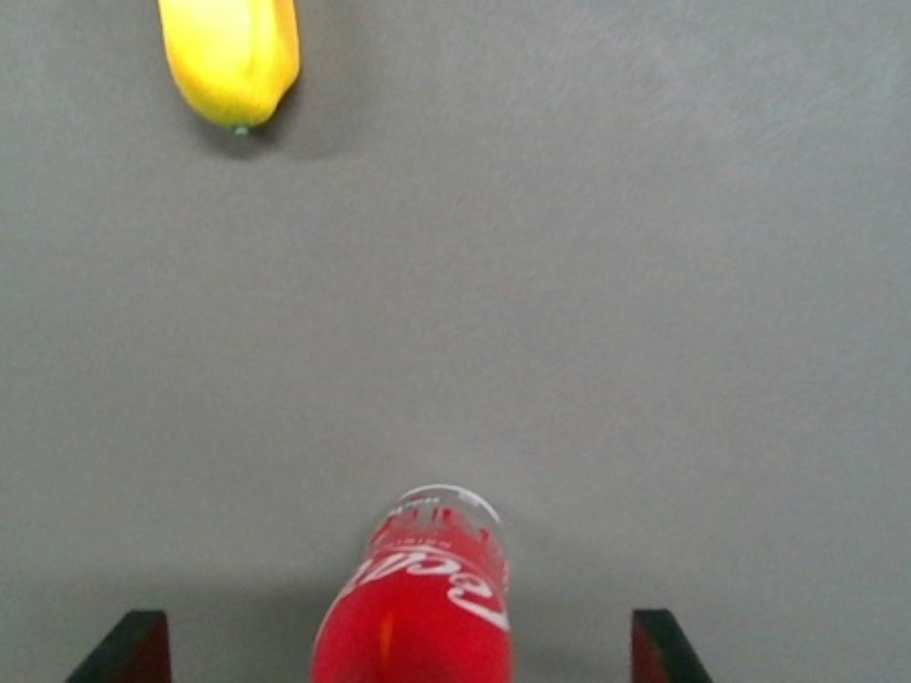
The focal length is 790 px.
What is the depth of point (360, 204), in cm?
29.6
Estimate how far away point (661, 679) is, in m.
0.111
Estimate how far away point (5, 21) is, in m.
0.296
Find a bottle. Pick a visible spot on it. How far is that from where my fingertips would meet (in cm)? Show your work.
Where the fingertips would meet: pixel (391, 626), depth ≈ 15.5 cm
Bottle: pixel (411, 675), depth ≈ 15.9 cm
Ahead = object depth - fingertip depth = 15.9 - 15.5 = 0.4 cm
Right of the fingertips ≈ 0.4 cm
Down from the fingertips ≈ 1.1 cm
Distance = sqrt(ahead^2 + right^2 + down^2) = sqrt(0.4^2 + 0.4^2 + 1.1^2) = 1.2 cm
